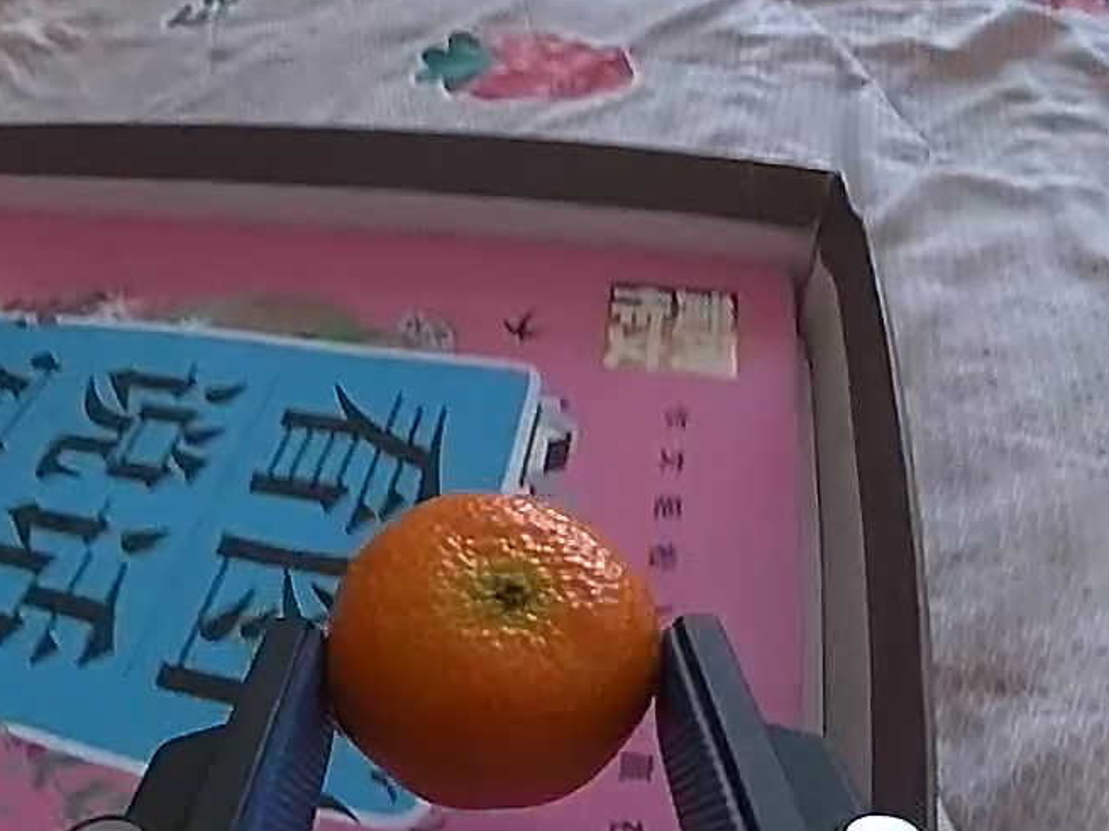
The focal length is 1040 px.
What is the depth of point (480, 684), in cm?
10.5
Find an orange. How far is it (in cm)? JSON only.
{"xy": [495, 642], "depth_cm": 10.7}
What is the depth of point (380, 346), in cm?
24.3
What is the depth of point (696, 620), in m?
0.111
